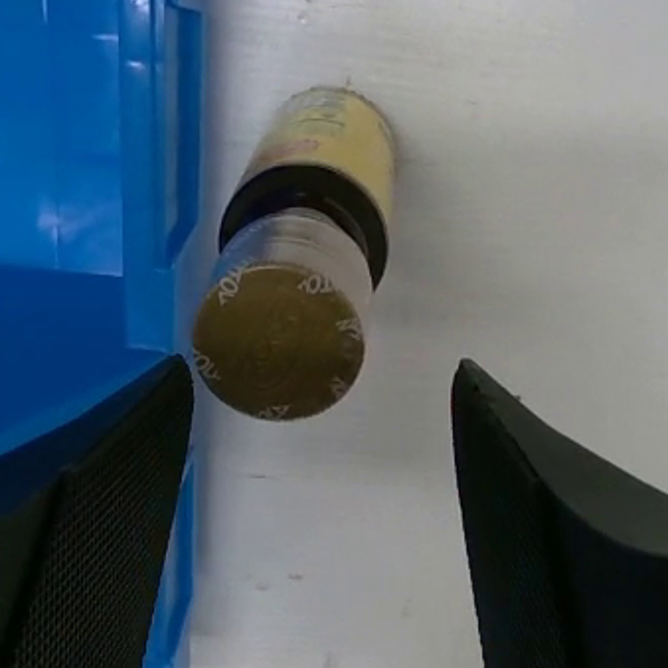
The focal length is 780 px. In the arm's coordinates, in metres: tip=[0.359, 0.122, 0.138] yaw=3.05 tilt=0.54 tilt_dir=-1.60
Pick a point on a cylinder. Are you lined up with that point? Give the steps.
Cylinder: pixel (279, 327)
Spot straight below the gripper: (319, 374)
Offset right in the image ~ -0.006 m
Offset up in the image ~ 0.017 m
Image right, in the arm's axes = (cos(yaw), sin(yaw)) = (cos(3.05), sin(3.05)) = (-0.996, 0.091)
Image up, in the arm's axes = (-sin(yaw), cos(yaw)) = (-0.091, -0.996)
Move = offset right * image right + offset up * image up = -0.006 * (-0.996, 0.091) + 0.017 * (-0.091, -0.996) = (0.004, -0.017) m
Goal = tip + move = (0.359, 0.122) + (0.004, -0.017) = (0.363, 0.105) m
Distance to move = sqrt(0.004**2 + (-0.017)**2) = 0.017 m
Lined up (within 0.02 m)? 0.017 < 0.02, so yes
